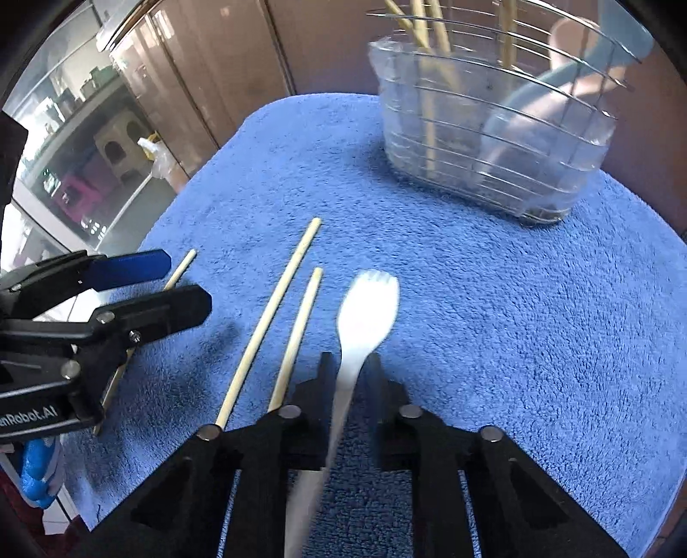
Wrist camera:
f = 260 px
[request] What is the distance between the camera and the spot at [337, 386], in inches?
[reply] around 4.1 inches
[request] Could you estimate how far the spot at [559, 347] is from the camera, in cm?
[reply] around 10.5 centimeters
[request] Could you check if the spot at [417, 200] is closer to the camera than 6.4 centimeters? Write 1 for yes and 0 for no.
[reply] 0
